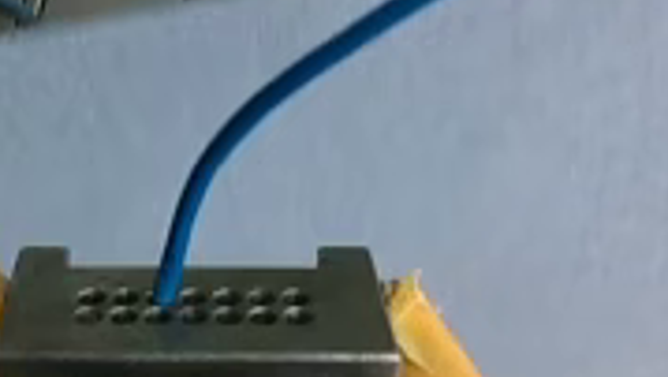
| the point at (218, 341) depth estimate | 11.2 cm |
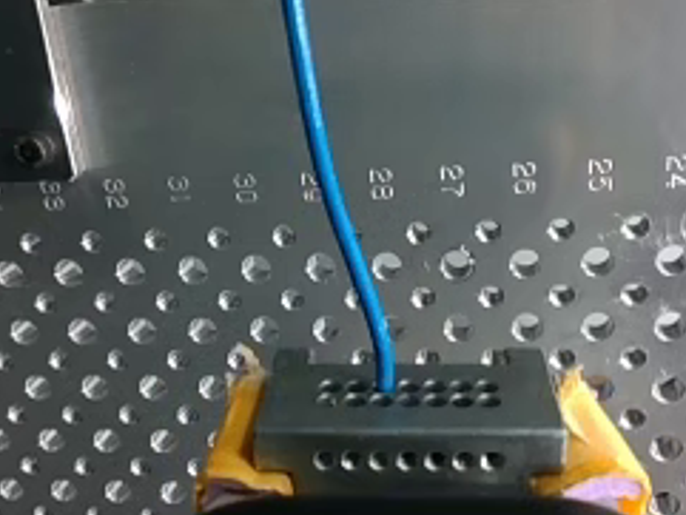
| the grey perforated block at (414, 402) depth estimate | 11.0 cm |
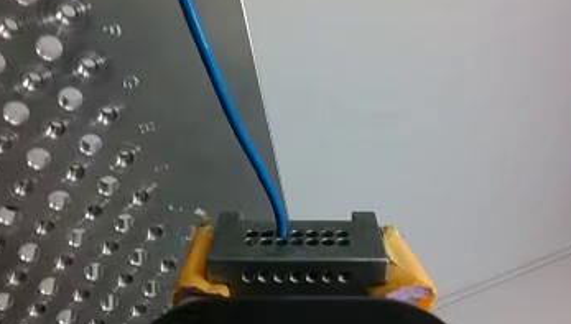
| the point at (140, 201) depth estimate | 21.8 cm |
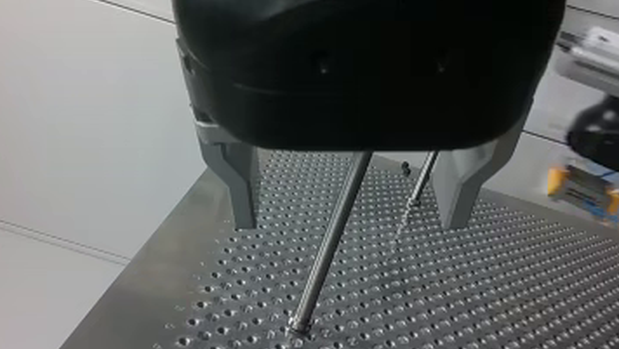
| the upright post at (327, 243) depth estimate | 34.7 cm |
